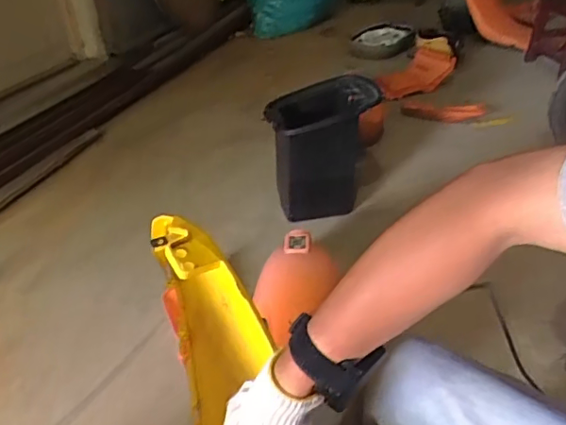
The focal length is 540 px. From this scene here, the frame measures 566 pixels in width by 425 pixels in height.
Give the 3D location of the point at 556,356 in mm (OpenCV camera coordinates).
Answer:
(548, 289, 1081)

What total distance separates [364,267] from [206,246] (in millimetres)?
208

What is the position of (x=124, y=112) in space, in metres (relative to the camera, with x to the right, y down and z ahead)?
(-0.663, -0.418, 2.262)

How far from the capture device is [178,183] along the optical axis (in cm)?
187.8

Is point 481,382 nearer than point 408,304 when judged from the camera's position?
No

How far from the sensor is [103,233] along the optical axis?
63.16 inches

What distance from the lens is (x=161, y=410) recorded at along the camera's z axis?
1045 millimetres

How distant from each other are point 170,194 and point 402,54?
5.154 feet

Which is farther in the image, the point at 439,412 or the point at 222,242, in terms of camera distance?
the point at 222,242

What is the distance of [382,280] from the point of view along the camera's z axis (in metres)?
0.401

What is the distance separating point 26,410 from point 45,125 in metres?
1.338

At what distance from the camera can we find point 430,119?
2157 millimetres

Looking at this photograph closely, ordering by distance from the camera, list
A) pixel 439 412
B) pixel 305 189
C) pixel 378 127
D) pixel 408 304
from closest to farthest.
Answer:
pixel 408 304
pixel 439 412
pixel 305 189
pixel 378 127

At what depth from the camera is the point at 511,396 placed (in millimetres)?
512

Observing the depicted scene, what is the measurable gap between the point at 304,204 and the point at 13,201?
3.206 ft

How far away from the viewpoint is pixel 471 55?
8.675 ft

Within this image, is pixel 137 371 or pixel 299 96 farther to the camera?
pixel 299 96

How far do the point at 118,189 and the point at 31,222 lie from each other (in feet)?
0.969

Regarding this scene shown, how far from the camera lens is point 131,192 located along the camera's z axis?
184.6 cm

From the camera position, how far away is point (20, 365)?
1.142 meters

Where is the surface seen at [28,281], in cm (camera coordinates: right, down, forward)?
(-67.2, 18.3, 142.4)

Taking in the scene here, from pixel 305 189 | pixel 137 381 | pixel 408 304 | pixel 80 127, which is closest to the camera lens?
pixel 408 304

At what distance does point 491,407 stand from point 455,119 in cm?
177.3
